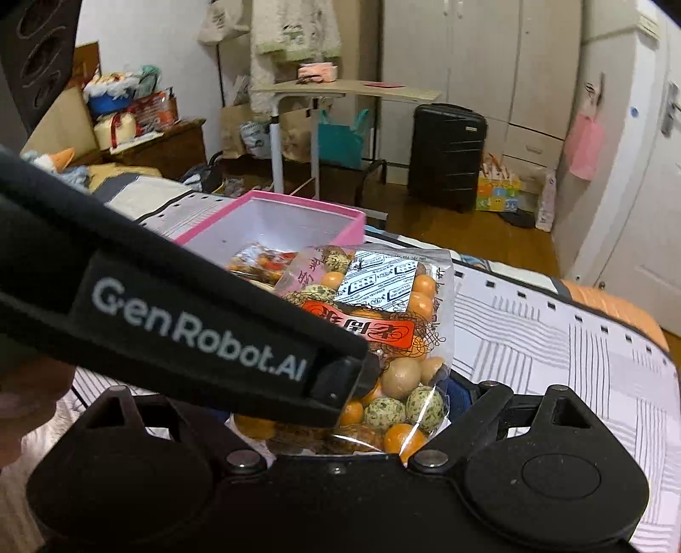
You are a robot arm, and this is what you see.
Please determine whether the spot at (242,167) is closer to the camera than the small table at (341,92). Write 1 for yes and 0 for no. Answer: 0
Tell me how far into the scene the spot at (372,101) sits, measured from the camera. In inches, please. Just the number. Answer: 55.7
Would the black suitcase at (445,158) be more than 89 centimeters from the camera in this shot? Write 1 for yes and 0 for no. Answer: 1
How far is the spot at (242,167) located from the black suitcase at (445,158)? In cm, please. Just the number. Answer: 112.2
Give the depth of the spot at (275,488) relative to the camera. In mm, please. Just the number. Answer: 50
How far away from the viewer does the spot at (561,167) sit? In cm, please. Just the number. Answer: 131.4
